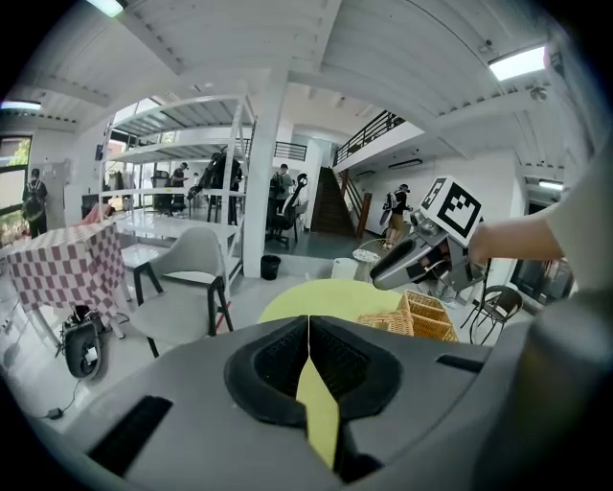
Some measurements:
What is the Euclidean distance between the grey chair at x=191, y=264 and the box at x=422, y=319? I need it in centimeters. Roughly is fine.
Looks like 109 cm.
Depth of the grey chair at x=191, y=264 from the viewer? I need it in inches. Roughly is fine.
29 in from the camera.
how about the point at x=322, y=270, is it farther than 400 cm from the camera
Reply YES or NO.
NO
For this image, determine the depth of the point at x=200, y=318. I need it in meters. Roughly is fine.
About 0.54 m.
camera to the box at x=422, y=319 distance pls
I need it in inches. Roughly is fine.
About 10 in from the camera.
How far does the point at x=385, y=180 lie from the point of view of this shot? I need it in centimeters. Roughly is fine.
It's roughly 432 cm from the lens.
